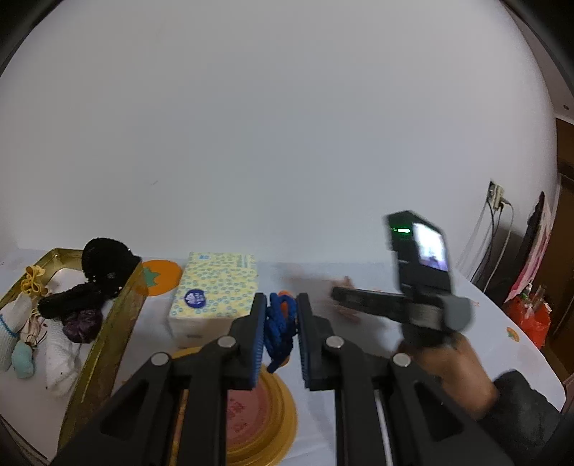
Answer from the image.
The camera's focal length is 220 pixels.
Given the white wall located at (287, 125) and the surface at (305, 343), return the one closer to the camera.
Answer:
That's the surface at (305, 343).
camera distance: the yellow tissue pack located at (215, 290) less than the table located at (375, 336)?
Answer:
yes
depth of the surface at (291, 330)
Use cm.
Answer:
Depth: 10.0 centimetres.
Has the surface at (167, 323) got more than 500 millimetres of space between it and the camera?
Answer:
no
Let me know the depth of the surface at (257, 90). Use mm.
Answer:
About 264 millimetres from the camera.
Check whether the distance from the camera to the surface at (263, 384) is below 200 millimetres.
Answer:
yes
